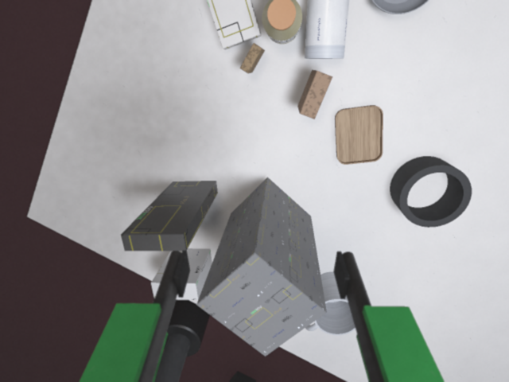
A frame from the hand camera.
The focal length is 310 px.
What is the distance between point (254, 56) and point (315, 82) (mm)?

83 mm

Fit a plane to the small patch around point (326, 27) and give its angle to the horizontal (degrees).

6 degrees

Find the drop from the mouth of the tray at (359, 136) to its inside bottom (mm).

8 mm

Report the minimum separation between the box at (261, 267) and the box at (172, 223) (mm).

41 mm

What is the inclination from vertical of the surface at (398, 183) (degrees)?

0 degrees

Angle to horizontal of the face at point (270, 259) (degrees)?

90 degrees

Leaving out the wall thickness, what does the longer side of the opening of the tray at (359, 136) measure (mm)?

81 mm

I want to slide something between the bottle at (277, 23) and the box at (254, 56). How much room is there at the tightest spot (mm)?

16 mm

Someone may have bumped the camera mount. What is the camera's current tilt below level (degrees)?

67 degrees

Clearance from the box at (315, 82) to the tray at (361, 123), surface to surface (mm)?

37 mm

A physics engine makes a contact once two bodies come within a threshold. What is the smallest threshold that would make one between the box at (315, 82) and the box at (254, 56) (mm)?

72 mm

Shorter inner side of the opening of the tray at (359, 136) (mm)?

64 mm

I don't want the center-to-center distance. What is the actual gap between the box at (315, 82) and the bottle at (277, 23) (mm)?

48 mm

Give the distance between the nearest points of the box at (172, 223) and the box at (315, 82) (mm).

178 mm

